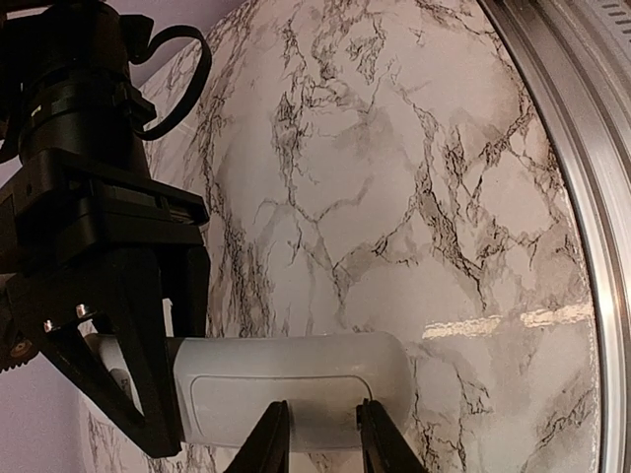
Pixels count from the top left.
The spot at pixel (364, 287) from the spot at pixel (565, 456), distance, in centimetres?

17 cm

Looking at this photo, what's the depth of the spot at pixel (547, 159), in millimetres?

171 mm

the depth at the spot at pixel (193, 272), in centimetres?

13 cm

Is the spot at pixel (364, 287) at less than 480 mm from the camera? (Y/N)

Y

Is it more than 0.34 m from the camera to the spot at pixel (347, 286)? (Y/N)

N

